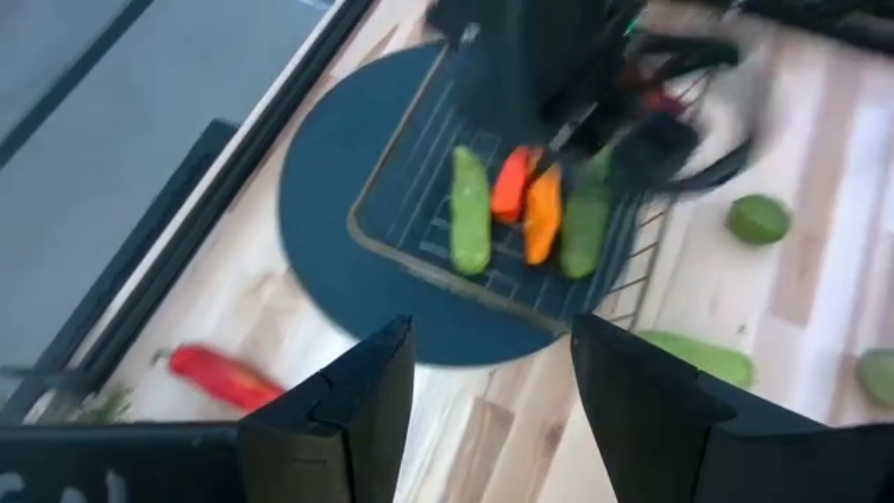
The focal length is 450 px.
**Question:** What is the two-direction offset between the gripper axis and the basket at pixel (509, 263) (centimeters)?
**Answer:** right by 4.7 cm / down by 10.6 cm

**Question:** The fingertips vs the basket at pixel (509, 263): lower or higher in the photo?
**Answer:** lower

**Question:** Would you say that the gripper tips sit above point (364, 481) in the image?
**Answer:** yes

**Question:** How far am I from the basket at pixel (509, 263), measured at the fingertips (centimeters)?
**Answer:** 34.9 cm

